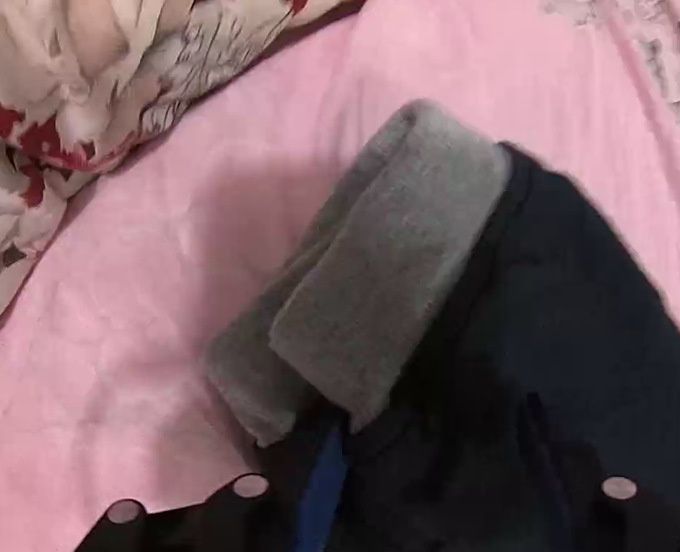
1. depth check: the grey cuffs at (363, 280) vs the spot at pixel (613, 529), which is farther
grey cuffs at (363, 280)
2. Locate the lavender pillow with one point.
no lavender pillow in this image
3. Along the viewing direction, how far away is the spot at pixel (639, 462)? Give it in inches. No need to be exact. Digits only.
5
4. How much distance separates the camera from the spot at pixel (58, 366)? Give it in inches. No need to be exact. Digits only.
5
